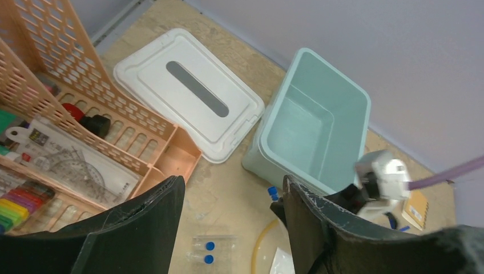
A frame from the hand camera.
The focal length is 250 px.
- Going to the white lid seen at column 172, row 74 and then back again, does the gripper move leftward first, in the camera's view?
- yes
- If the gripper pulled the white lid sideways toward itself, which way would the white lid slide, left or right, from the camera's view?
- right
